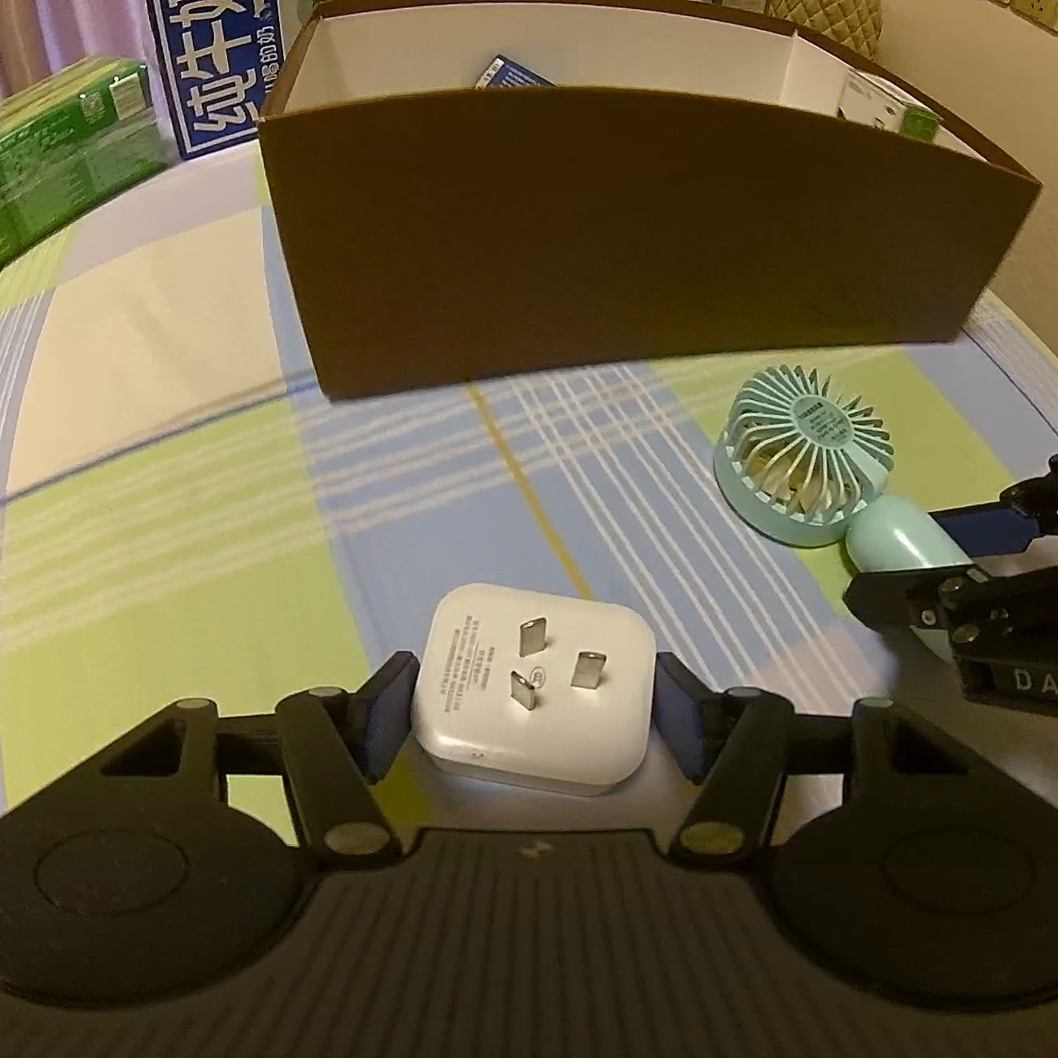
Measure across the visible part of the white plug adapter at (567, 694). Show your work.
Actual span: about 5.4 cm
Opposite edges: (420, 671), (650, 708)
Span in pixels = sqrt((650 - 420)^2 + (708 - 671)^2) = 233 px
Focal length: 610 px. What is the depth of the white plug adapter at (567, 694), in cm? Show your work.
Distance from the camera = focal length * actual span / span in pixels = 610 * 5.4 / 233 = 14.1 cm
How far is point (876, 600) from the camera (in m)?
0.175
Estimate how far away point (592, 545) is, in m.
0.201
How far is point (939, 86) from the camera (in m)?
0.575
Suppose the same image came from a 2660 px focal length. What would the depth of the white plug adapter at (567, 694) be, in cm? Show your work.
Distance from the camera = focal length * actual span / span in pixels = 2660 * 5.4 / 233 = 61.6 cm
